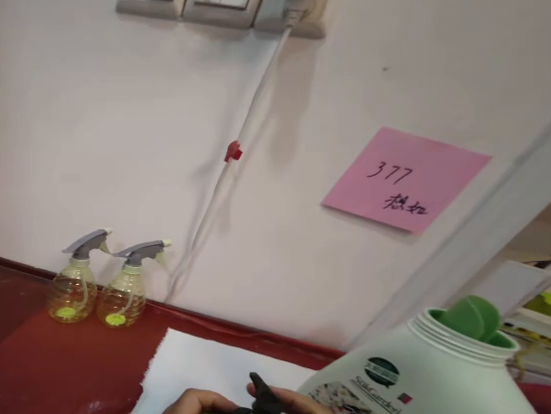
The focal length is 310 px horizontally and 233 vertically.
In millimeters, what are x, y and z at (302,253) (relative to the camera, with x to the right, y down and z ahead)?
(40, 96, 526)

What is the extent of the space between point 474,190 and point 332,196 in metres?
0.17

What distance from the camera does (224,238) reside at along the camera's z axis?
0.51 m

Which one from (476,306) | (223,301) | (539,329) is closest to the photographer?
(476,306)

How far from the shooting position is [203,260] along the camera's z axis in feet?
1.67

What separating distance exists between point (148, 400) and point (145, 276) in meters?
0.27

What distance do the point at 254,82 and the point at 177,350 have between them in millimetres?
495

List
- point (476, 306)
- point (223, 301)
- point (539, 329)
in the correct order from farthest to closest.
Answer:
point (539, 329) > point (223, 301) > point (476, 306)

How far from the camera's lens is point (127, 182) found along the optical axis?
0.47 meters

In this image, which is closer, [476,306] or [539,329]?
[476,306]

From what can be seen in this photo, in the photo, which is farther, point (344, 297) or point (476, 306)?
point (344, 297)

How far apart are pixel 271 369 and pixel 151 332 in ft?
0.65

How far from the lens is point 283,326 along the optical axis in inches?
22.19

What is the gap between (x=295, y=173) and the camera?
19.63 inches

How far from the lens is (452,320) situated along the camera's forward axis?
0.28 meters

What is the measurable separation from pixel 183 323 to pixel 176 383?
0.15 metres

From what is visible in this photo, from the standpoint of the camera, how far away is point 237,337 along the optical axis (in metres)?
0.51

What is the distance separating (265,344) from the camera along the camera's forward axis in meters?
0.53

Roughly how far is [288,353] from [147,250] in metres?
0.34

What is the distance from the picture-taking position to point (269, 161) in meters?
0.49

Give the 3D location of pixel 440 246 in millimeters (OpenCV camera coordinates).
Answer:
(218, 82, 548)

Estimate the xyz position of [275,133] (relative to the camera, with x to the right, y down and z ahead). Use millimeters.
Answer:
(-8, -126, 477)
